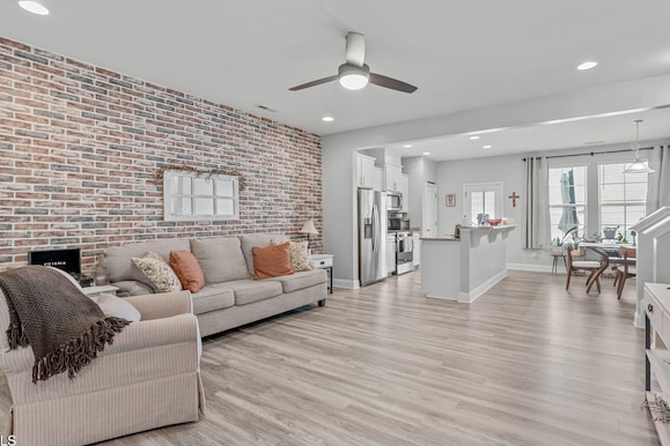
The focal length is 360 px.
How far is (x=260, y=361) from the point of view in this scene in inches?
122

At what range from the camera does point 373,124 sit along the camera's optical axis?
5.73 meters

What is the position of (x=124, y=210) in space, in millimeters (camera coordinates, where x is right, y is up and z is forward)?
(-2213, 130, 3854)

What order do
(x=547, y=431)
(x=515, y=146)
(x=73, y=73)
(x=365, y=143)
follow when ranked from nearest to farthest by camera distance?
(x=547, y=431) → (x=73, y=73) → (x=365, y=143) → (x=515, y=146)

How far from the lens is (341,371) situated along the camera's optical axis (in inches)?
112

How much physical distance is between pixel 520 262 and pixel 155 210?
765cm

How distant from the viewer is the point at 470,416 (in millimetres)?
2165

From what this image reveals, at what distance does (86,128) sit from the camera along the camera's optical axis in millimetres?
3566

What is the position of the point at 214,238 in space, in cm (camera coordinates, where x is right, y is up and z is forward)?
(-147, -19, 445)

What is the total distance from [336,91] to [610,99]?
10.3 ft

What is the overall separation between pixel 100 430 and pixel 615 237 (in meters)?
8.59

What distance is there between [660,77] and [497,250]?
3.52 metres

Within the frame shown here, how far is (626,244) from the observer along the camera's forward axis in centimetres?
612

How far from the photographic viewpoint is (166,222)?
423 centimetres

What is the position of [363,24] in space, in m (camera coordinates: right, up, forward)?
(0.23, 1.56, 2.78)

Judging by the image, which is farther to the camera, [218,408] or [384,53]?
[384,53]

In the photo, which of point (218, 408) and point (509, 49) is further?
point (509, 49)

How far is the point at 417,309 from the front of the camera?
4698mm

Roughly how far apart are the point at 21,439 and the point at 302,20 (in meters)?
3.08

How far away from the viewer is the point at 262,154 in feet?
17.7

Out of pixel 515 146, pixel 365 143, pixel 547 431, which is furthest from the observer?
pixel 515 146

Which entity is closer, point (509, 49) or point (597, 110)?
point (509, 49)

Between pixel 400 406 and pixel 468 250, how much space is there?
3182 mm
